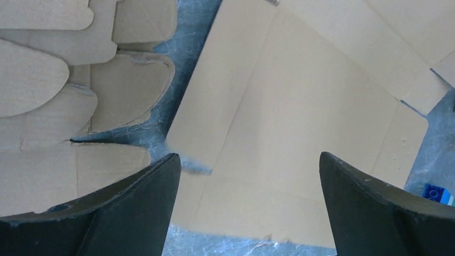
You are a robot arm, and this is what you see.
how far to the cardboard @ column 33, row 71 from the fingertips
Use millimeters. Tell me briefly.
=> My estimate: 138 mm.
